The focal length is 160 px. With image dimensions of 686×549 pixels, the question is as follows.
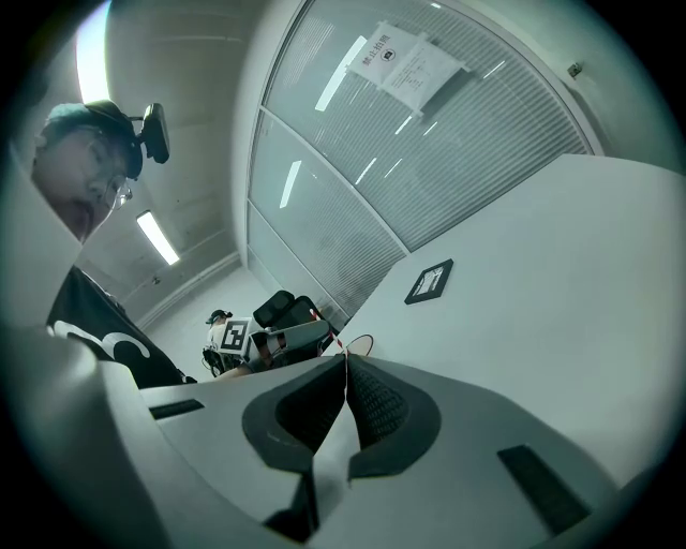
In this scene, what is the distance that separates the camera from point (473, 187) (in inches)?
22.35

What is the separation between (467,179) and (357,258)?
2.899 feet

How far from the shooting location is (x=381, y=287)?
796mm

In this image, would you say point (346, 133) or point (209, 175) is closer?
point (346, 133)

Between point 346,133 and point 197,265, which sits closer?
point 346,133

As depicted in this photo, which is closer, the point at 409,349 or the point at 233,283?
the point at 409,349

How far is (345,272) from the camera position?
4.699 feet

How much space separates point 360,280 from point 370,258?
25.8 cm

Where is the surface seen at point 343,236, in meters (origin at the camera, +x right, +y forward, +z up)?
(-0.009, 1.207, 0.289)

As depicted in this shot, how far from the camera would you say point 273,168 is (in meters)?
1.23

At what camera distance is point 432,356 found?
0.23 m

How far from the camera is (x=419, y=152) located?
2.046 feet

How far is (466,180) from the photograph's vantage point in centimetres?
57.0

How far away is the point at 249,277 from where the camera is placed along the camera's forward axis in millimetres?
3400

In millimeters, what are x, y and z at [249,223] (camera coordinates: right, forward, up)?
(-1393, 2104, 744)

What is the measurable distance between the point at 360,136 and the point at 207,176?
9.110ft

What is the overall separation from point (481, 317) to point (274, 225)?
1919 millimetres
